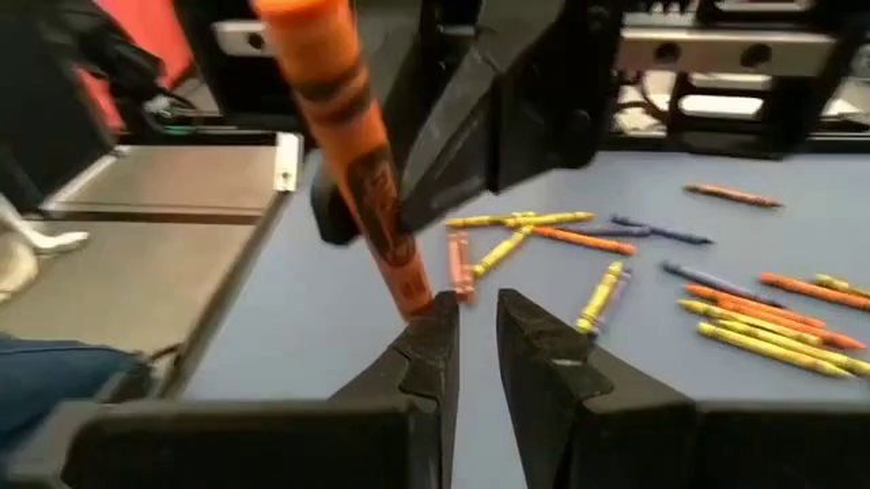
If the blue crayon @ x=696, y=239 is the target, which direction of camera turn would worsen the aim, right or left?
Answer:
left
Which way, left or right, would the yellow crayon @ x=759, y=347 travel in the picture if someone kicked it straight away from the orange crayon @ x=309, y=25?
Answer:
right
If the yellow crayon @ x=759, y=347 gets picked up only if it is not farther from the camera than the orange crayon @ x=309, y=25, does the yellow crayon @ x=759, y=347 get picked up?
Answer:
no
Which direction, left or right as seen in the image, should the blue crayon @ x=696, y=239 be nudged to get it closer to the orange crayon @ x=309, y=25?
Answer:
left
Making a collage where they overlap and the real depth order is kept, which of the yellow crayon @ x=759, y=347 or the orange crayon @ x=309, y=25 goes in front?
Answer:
the orange crayon
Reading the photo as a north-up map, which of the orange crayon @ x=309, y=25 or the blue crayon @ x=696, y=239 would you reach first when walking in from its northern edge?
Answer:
the orange crayon
